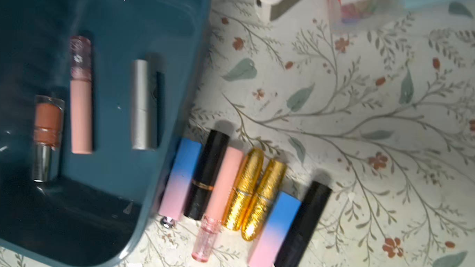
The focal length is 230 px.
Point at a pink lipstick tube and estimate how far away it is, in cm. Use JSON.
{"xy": [79, 43], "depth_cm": 22.0}
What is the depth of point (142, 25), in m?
0.229
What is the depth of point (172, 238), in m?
0.233
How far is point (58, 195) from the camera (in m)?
0.235
